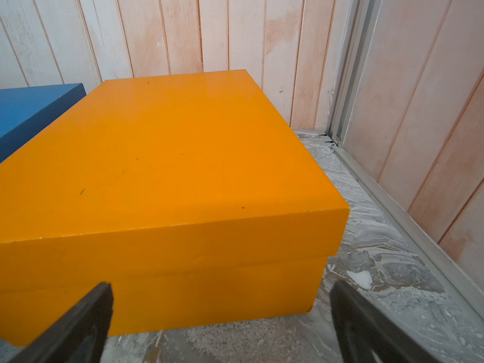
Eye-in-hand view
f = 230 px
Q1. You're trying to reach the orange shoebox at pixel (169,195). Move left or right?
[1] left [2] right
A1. 1

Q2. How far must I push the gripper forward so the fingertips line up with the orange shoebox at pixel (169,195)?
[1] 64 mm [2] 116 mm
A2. 1

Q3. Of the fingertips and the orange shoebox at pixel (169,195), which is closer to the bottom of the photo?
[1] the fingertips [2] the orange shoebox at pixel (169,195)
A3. 1

